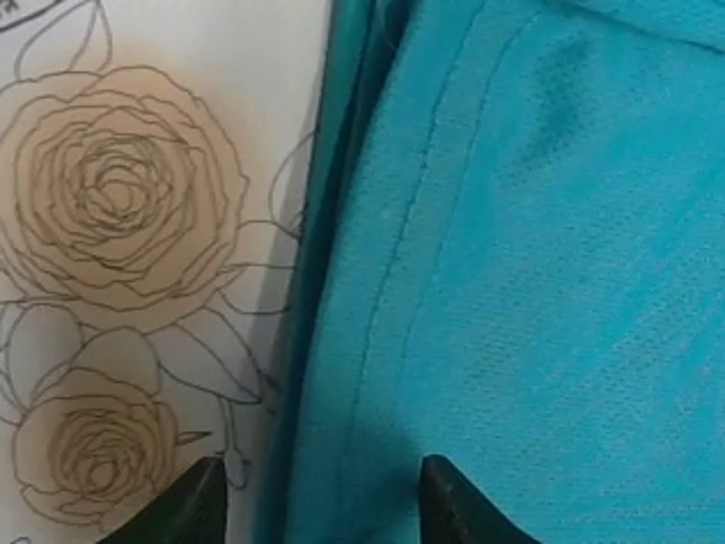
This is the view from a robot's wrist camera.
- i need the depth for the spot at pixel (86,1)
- Roughly 13.1cm.
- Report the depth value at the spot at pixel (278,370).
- The camera is 15.0cm from the spot at pixel (278,370).
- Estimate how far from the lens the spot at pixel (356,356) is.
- Roughly 14.5cm from the viewpoint.
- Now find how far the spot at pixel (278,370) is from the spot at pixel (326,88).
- Approximately 4.6cm.
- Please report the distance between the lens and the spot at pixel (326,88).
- Roughly 14.3cm.
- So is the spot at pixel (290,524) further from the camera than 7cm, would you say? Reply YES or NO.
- YES.
